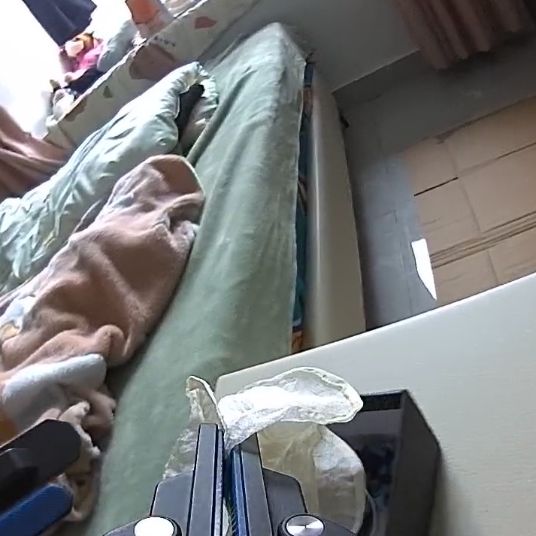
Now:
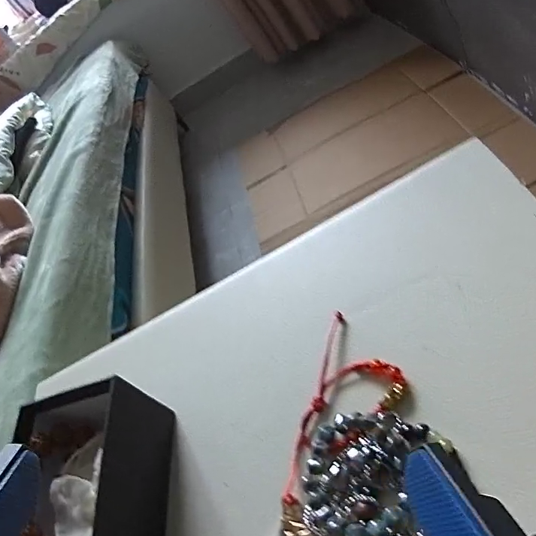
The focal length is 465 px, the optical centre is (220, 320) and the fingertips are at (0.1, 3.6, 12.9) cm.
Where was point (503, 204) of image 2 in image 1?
out of view
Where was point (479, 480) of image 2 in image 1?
out of view
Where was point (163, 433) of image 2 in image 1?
[431, 469]
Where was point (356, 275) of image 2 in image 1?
out of view
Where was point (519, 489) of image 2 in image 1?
out of view
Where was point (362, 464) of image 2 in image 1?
out of view
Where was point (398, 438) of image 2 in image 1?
out of view
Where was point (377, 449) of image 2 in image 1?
out of view
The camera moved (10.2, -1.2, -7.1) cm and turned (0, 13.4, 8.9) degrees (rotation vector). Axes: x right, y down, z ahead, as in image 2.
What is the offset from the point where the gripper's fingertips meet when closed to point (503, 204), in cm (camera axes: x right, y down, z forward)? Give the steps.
In image 1: out of view, so can't triangulate
Depth ≈ 23.4 cm
Right of the camera ≈ 16.9 cm
Down from the camera ≈ -6.9 cm
Offset = (right, down, depth) - fingertips = (16.9, -6.9, 23.4) - (0.1, 3.6, 12.9) = (16.8, -10.5, 10.5) cm
Would closing now pinch that exact spot? no
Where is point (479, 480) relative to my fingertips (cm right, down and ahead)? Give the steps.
In image 1: out of view, so can't triangulate
Depth ≈ 17.7 cm
Right of the camera ≈ 11.7 cm
Down from the camera ≈ 7.2 cm
Offset = (right, down, depth) - fingertips = (11.7, 7.2, 17.7) - (0.1, 3.6, 12.9) = (11.6, 3.6, 4.8) cm
Would closing now pinch that exact spot? no
